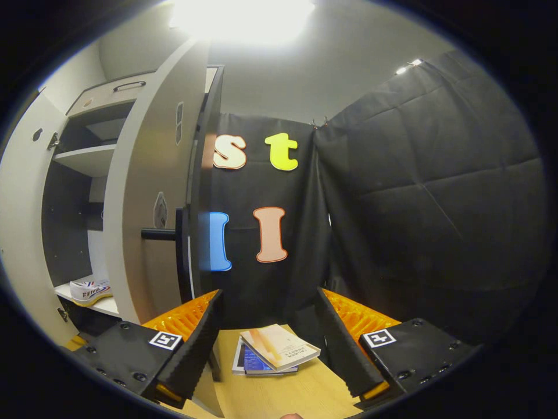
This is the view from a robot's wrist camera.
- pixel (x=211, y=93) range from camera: 33.4 cm
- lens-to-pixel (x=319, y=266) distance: 94.6 cm
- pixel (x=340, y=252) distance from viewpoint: 89.5 cm
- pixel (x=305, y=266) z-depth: 95.6 cm
